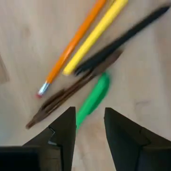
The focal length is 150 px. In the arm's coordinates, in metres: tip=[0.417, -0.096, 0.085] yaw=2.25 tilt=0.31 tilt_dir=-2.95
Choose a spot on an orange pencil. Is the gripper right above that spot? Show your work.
Orange pencil: pixel (71, 47)
Going straight down, the gripper lands at: (74, 97)
Offset right in the image ≈ -0.005 m
Offset up in the image ≈ 0.059 m
Image right, in the arm's axes = (cos(yaw), sin(yaw)) = (cos(2.25), sin(2.25)) = (-0.628, 0.778)
Image up, in the arm's axes = (-sin(yaw), cos(yaw)) = (-0.778, -0.628)
Move = offset right · image right + offset up · image up = -0.005 · (-0.628, 0.778) + 0.059 · (-0.778, -0.628) = (-0.043, -0.041) m
Goal = tip + move = (0.417, -0.096) + (-0.043, -0.041) = (0.374, -0.137) m
Distance to move = √((-0.043)² + (-0.041)²) = 0.059 m
Lined up (within 0.02 m)? 0.059 ≥ 0.02, so no
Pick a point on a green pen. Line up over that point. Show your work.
Green pen: pixel (94, 95)
Going straight down, the gripper lands at: (74, 97)
Offset right in the image ≈ 0.024 m
Offset up in the image ≈ 0.003 m
Image right, in the arm's axes = (cos(yaw), sin(yaw)) = (cos(2.25), sin(2.25)) = (-0.628, 0.778)
Image up, in the arm's axes = (-sin(yaw), cos(yaw)) = (-0.778, -0.628)
Move = offset right · image right + offset up · image up = 0.024 · (-0.628, 0.778) + 0.003 · (-0.778, -0.628) = (-0.017, 0.017) m
Goal = tip + move = (0.417, -0.096) + (-0.017, 0.017) = (0.400, -0.079) m
Distance to move = √((-0.017)² + 0.017²) = 0.024 m
Lined up before the move (within 0.02 m)? 0.024 ≥ 0.02, so no
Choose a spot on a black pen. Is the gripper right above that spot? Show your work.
Black pen: pixel (122, 38)
Going straight down, the gripper lands at: (74, 97)
Offset right in the image ≈ 0.062 m
Offset up in the image ≈ 0.073 m
Image right, in the arm's axes = (cos(yaw), sin(yaw)) = (cos(2.25), sin(2.25)) = (-0.628, 0.778)
Image up, in the arm's axes = (-sin(yaw), cos(yaw)) = (-0.778, -0.628)
Move = offset right · image right + offset up · image up = 0.062 · (-0.628, 0.778) + 0.073 · (-0.778, -0.628) = (-0.096, 0.002) m
Goal = tip + move = (0.417, -0.096) + (-0.096, 0.002) = (0.321, -0.094) m
Distance to move = √((-0.096)² + 0.002²) = 0.096 m
Lined up (within 0.02 m)? 0.096 ≥ 0.02, so no
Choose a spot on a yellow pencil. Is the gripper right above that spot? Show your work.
Yellow pencil: pixel (96, 35)
Going straight down, the gripper lands at: (74, 97)
Offset right in the image ≈ 0.025 m
Offset up in the image ≈ 0.075 m
Image right, in the arm's axes = (cos(yaw), sin(yaw)) = (cos(2.25), sin(2.25)) = (-0.628, 0.778)
Image up, in the arm's axes = (-sin(yaw), cos(yaw)) = (-0.778, -0.628)
Move = offset right · image right + offset up · image up = 0.025 · (-0.628, 0.778) + 0.075 · (-0.778, -0.628) = (-0.074, -0.028) m
Goal = tip + move = (0.417, -0.096) + (-0.074, -0.028) = (0.343, -0.124) m
Distance to move = √((-0.074)² + (-0.028)²) = 0.079 m
Lined up (within 0.02 m)? 0.079 ≥ 0.02, so no
